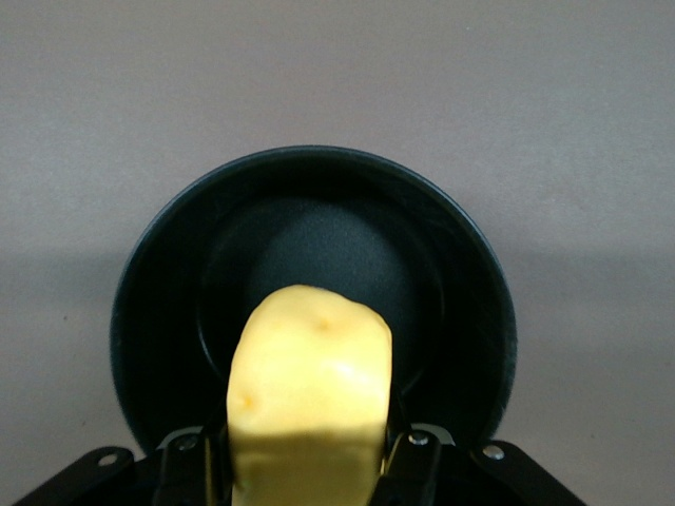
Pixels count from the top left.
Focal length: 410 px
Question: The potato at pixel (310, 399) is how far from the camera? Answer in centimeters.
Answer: 12.6 centimetres

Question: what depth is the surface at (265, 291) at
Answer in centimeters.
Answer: 25.2 centimetres

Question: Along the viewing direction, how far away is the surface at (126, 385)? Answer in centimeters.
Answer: 16.9 centimetres

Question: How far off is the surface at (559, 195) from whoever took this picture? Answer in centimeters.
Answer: 25.1 centimetres

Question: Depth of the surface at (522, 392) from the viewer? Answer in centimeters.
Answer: 26.0 centimetres

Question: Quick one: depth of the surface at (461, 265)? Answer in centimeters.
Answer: 20.4 centimetres

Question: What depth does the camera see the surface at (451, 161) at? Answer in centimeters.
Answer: 24.7 centimetres

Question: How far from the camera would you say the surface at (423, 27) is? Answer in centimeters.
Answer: 24.2 centimetres

